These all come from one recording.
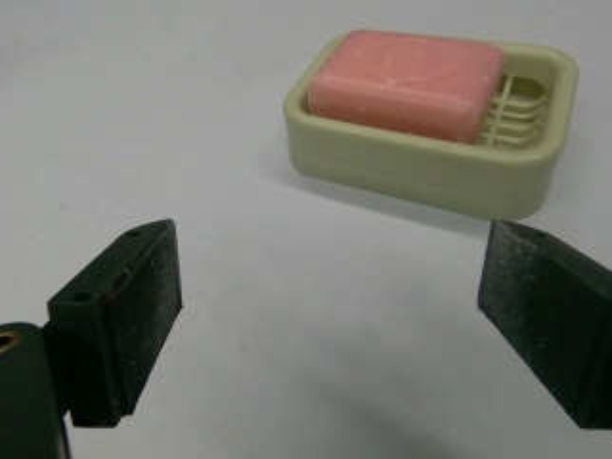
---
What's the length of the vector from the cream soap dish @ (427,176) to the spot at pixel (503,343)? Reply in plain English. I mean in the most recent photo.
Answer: They're about 7.2 cm apart.
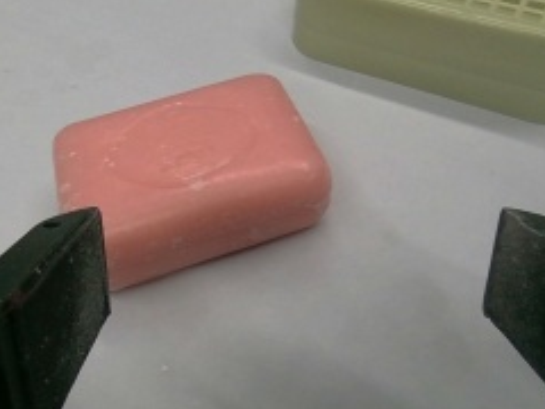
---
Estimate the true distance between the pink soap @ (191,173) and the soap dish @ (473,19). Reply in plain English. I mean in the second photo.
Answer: Roughly 11.0 cm in a straight line.
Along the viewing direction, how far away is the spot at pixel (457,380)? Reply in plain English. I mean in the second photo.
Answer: 12.7 cm from the camera.
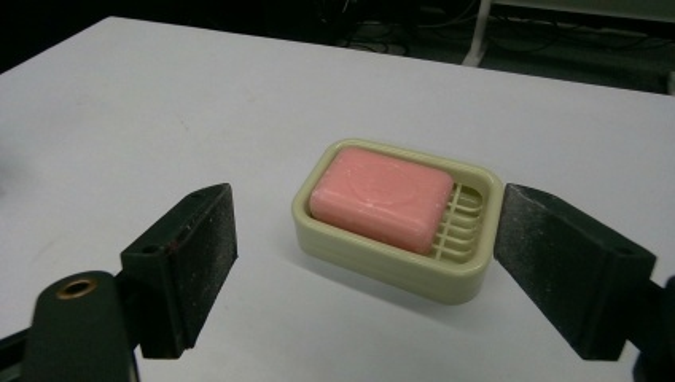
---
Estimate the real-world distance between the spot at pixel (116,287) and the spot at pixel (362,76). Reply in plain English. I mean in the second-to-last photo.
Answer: About 12.8 cm, straight-line.
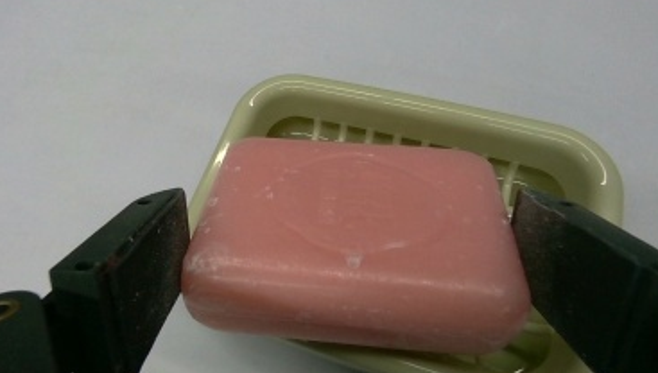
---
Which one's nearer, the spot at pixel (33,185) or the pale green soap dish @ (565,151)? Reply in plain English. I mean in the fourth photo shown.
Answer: It looks like the pale green soap dish @ (565,151) is nearer.
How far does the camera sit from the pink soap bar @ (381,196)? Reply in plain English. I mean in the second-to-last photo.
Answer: Around 20.3 cm.
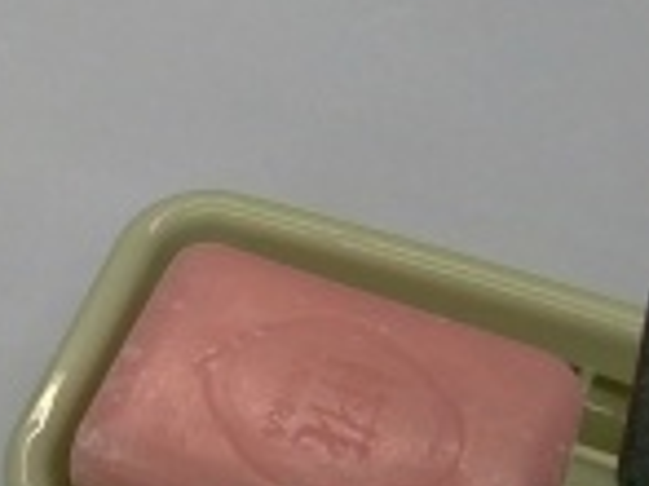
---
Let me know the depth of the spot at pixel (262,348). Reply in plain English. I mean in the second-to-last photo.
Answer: The depth is 13.2 cm.
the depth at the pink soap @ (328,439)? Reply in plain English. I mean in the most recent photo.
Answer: The camera is 15.8 cm from the pink soap @ (328,439).
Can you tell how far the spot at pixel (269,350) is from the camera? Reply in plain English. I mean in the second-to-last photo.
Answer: It's about 13.2 cm away.
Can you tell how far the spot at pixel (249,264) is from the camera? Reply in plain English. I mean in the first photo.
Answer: Estimated at 18.5 cm.
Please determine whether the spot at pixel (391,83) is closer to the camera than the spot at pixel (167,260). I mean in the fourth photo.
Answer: no
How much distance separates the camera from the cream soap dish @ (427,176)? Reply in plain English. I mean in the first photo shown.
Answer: The camera is 17.9 cm from the cream soap dish @ (427,176).
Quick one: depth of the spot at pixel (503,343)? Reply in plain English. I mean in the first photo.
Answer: Looks like 14.8 cm.
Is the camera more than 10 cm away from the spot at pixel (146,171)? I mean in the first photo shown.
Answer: yes
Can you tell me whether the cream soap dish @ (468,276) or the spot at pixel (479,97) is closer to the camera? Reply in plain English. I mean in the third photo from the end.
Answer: The cream soap dish @ (468,276), by the look of it.
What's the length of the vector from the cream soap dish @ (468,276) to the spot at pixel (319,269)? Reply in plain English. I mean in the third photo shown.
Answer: Somewhere around 9.2 cm.
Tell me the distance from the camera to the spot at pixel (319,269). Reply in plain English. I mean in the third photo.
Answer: Approximately 22.5 cm.
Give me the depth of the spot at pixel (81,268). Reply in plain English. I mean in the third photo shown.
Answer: 24.6 cm from the camera.
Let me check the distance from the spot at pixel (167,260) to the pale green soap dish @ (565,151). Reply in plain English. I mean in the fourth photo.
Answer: Approximately 11.5 cm.
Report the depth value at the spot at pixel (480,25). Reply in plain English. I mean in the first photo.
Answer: Roughly 27.6 cm from the viewpoint.
